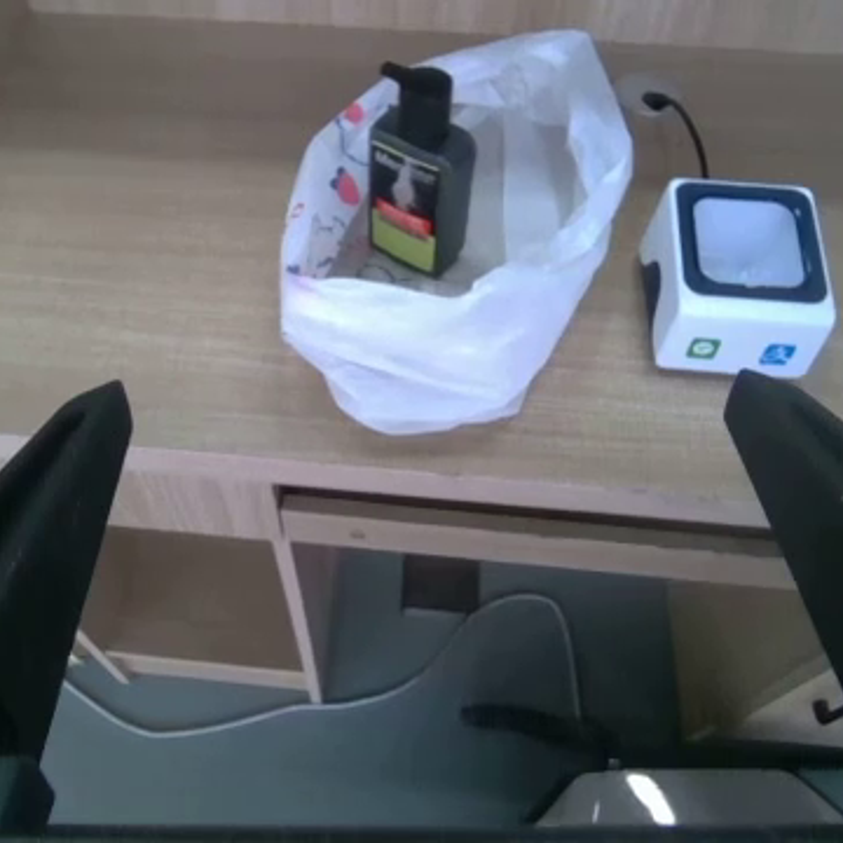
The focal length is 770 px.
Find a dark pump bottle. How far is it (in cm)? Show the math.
Pixel: (425, 151)
Endpoints: (409, 265), (432, 68)
Span in the image = sqrt((432 - 409)^2 + (265 - 68)^2) = 198 px
Physical span: about 12.8 cm
Distance from the camera = focal length * physical span / span in the image = 770 * 12.8 / 198 = 49.8 cm
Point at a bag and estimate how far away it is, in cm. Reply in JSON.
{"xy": [429, 350], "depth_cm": 40.7}
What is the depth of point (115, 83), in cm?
65.9
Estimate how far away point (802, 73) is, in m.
0.676
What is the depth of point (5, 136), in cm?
61.6
